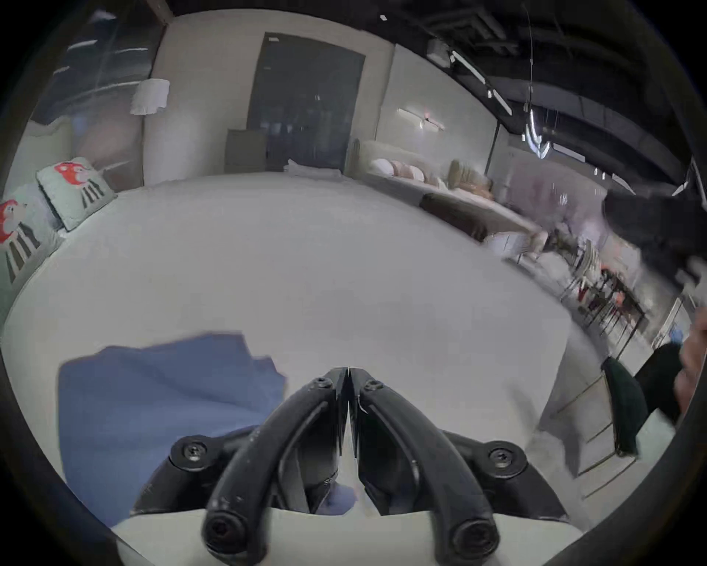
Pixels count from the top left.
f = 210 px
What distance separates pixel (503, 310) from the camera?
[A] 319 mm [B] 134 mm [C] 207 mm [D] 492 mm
A
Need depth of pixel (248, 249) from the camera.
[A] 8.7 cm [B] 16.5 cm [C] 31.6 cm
C
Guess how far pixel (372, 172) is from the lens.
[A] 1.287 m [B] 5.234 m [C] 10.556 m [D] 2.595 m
D
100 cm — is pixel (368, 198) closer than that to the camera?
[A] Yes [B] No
A
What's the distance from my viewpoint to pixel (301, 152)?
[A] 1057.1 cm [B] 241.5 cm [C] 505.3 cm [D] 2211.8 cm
B
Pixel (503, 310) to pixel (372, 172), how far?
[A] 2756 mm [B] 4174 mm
A
